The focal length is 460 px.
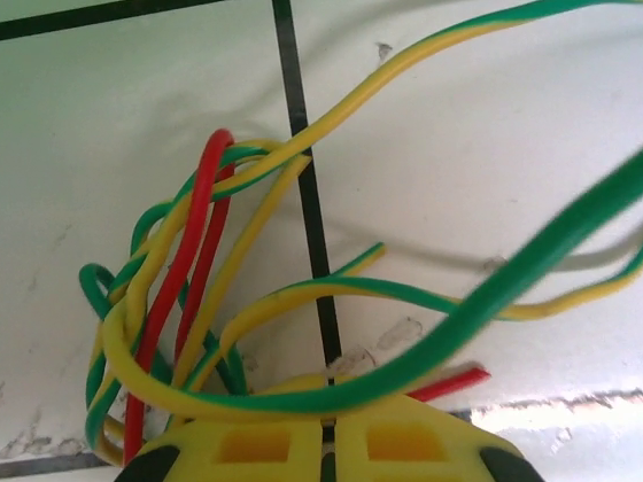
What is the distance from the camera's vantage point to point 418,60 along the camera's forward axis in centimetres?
9.4

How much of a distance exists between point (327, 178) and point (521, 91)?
45 millimetres

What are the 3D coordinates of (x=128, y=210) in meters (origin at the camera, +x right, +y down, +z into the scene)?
(-0.043, -0.007, 0.101)

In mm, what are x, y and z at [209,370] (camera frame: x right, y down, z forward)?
(-24, 28, 99)

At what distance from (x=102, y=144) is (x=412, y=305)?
0.077 m

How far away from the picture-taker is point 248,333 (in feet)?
0.336

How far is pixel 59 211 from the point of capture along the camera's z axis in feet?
0.336

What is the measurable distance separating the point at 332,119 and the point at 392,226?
26 millimetres

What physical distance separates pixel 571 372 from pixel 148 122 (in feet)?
0.353

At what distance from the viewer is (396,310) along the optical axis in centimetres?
10.0

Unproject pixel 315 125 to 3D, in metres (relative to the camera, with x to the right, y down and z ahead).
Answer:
(-0.001, -0.024, 0.096)

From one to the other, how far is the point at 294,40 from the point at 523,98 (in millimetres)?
50

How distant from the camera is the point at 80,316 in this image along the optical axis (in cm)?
10.4

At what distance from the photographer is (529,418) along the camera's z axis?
0.100m

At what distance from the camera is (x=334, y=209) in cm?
9.9

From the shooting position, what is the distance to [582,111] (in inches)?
3.69

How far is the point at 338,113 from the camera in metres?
0.096

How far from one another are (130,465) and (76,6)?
0.094 m
